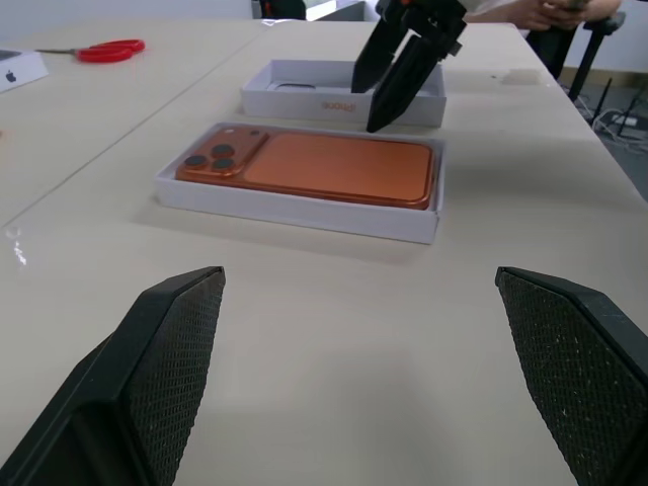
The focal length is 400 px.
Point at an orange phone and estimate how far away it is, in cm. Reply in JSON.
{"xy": [279, 164], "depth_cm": 24.6}
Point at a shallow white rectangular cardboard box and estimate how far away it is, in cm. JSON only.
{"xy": [21, 66], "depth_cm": 44.5}
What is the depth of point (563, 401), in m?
0.074
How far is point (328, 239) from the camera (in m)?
0.231
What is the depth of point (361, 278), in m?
0.206
